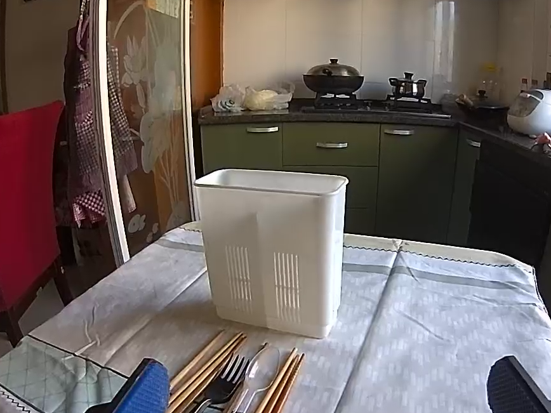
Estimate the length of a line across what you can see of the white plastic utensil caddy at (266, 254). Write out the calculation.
Physical size ~ 16.7 cm
Edges: (262, 325), (272, 170)
Size in the image = sqrt((272 - 262)**2 + (325 - 170)**2) = 155 px
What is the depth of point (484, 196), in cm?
156.1
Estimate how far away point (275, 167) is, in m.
1.902
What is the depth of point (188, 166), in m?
1.756
